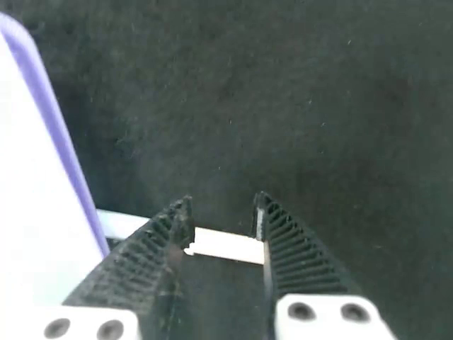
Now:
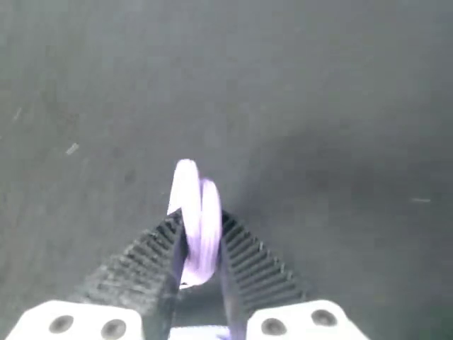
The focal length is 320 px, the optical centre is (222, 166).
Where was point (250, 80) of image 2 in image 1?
out of view
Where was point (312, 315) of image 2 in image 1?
on the gripper
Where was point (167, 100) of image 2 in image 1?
out of view
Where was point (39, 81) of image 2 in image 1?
out of view
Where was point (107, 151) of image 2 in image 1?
out of view
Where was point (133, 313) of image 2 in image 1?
on the gripper
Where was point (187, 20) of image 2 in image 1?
out of view
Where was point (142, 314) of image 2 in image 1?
on the gripper
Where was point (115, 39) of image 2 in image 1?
out of view
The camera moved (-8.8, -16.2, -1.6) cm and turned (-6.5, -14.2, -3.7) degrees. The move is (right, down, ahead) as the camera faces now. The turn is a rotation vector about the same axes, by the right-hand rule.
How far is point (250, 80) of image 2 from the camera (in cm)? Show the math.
Same point in image 1: out of view, so can't triangulate
Depth by eye ~ 19.0 cm
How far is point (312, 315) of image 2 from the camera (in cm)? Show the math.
Same point in image 1: it moves with the camera, so can't triangulate
Depth by eye ~ 7.4 cm
